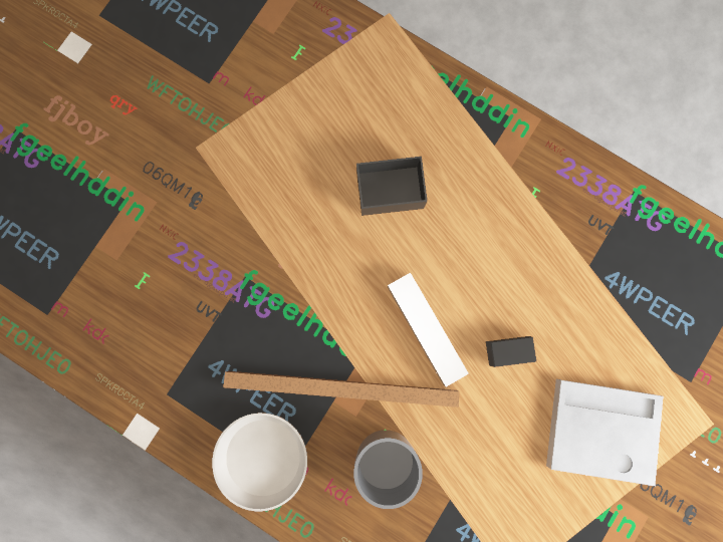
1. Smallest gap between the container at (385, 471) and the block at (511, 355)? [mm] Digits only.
128
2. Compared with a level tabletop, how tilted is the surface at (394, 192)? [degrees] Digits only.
0
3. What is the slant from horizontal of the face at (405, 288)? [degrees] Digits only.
0
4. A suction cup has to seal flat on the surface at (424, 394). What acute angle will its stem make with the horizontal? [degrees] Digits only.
89
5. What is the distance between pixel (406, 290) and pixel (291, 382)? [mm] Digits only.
170
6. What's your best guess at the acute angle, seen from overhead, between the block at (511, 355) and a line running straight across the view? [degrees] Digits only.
7
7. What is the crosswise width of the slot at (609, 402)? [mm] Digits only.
22
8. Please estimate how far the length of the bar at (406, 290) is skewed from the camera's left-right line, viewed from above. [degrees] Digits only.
61
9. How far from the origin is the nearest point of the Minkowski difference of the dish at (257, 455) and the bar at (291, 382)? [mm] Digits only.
24
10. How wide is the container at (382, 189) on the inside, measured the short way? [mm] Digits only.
50
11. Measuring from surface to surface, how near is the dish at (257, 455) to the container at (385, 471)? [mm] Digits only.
54
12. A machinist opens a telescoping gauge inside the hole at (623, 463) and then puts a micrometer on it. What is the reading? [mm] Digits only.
21
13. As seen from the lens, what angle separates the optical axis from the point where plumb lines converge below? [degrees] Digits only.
6
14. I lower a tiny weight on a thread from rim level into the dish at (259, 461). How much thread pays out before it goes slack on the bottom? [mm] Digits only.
19
